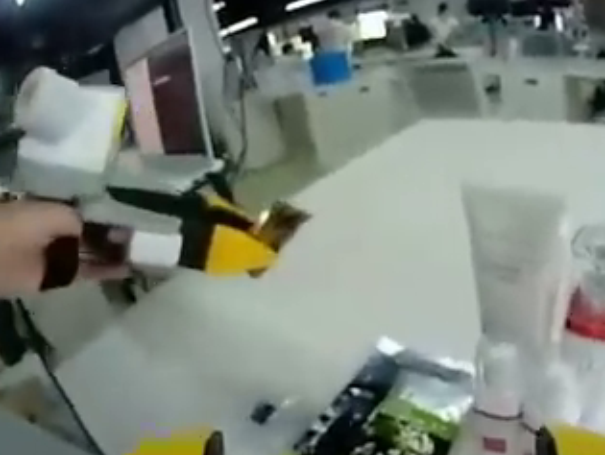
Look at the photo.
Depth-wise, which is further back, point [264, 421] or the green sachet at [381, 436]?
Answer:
It would be point [264, 421].
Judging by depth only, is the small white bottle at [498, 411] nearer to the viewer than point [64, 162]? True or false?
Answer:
true
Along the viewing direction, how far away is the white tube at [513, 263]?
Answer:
Depth: 19.6 cm.
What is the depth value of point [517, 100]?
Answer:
207.9 cm or so.
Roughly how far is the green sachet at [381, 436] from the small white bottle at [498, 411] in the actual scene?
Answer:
The distance is about 12.6 cm.
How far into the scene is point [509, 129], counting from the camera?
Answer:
I'd say 95.8 cm.
